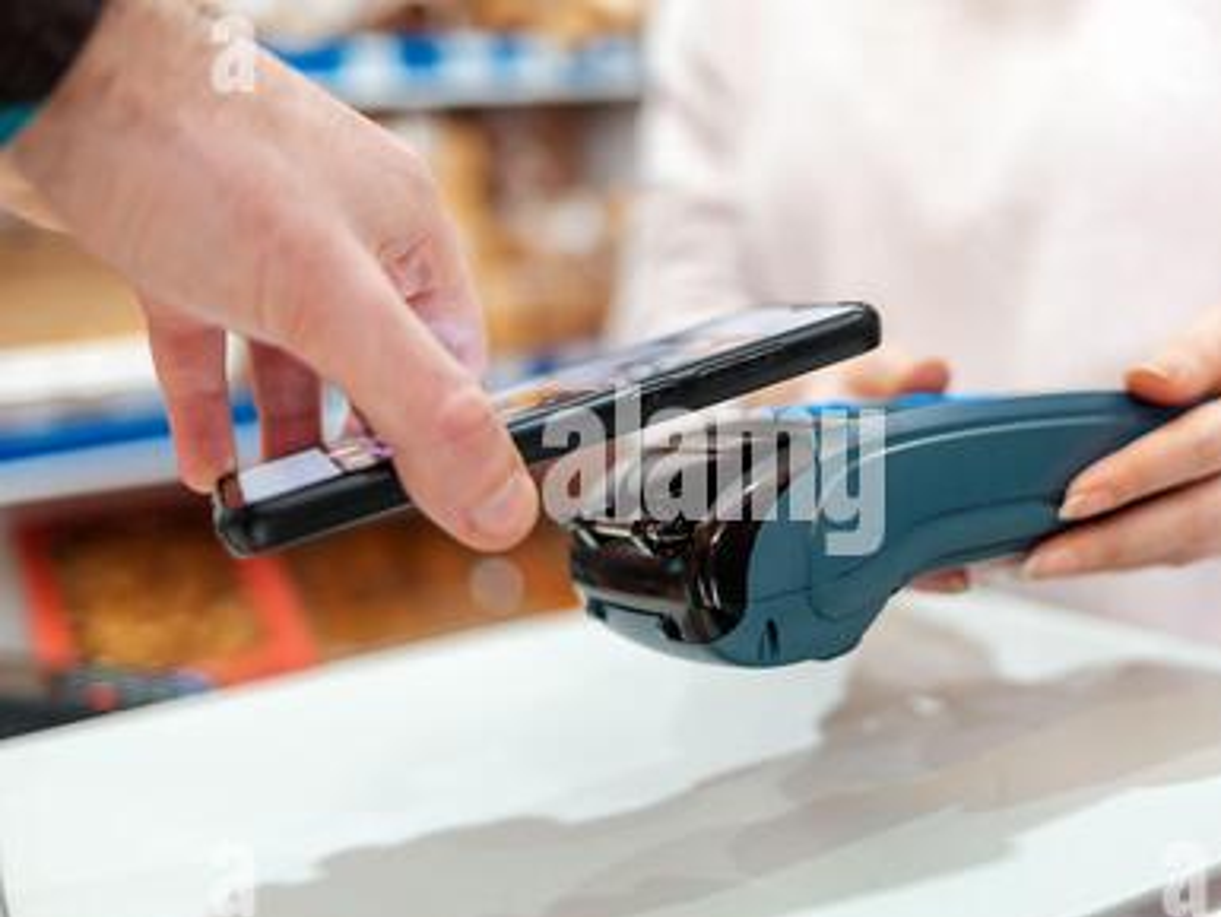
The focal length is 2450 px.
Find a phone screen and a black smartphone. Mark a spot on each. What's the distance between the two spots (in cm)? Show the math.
Phone screen: at (543, 395), depth ≈ 51.9 cm
Black smartphone: at (537, 414), depth ≈ 49.4 cm
Difference across the image ≈ 0.5 cm
Depth difference = 51.9 - 49.4 = 2.5 cm
Straight-line distance = √(difference across the image² + depth difference²) = √(0.5² + 2.5²) = 2.5 cm
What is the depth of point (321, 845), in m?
0.532
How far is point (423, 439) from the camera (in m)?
0.459
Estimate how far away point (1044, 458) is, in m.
0.555
